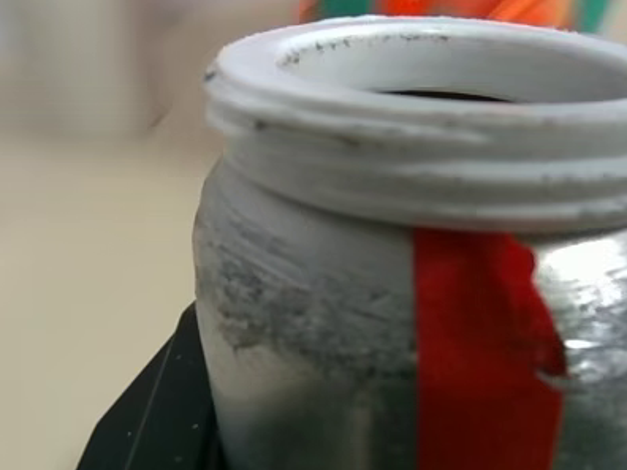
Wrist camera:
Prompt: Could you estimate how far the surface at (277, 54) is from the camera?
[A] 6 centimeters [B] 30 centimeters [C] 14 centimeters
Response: [A]

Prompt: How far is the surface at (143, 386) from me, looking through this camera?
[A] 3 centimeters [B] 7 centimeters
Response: [B]

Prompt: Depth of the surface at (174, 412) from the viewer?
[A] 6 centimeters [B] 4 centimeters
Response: [A]

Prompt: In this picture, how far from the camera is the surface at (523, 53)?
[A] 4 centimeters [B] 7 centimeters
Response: [B]

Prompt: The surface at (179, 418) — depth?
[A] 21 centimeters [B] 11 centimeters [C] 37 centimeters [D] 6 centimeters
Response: [D]

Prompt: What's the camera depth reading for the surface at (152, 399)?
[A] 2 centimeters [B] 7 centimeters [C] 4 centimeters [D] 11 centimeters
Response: [B]

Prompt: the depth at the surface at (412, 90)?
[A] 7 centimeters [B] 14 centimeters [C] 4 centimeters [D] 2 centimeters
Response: [A]

